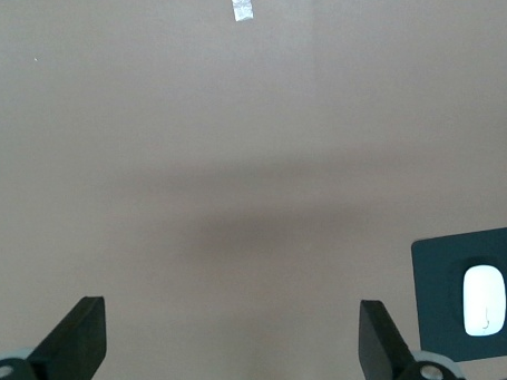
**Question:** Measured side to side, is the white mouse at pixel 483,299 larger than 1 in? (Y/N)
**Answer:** Y

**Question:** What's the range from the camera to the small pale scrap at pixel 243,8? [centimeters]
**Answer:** Approximately 57.7 cm.

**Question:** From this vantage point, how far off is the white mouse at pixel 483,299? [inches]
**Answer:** I'd say 24.7 in.

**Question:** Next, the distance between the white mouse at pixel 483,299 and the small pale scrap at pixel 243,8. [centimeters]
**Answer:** roughly 53.9 cm

